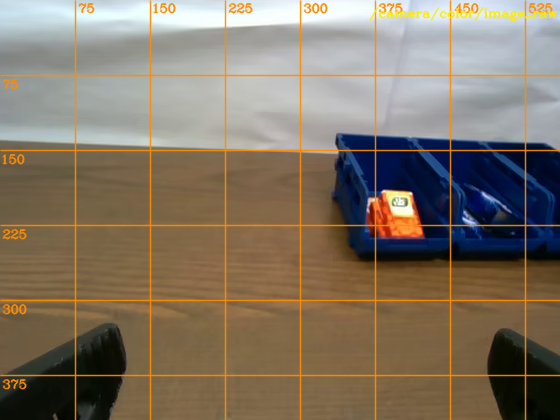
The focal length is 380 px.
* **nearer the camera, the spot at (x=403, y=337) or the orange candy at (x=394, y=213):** the spot at (x=403, y=337)
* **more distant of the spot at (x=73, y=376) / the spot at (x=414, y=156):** the spot at (x=414, y=156)
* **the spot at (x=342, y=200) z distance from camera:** 45.1 centimetres
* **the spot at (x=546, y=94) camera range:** 58.1 centimetres
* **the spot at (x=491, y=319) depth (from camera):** 33.0 centimetres
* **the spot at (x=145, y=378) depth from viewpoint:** 27.0 centimetres
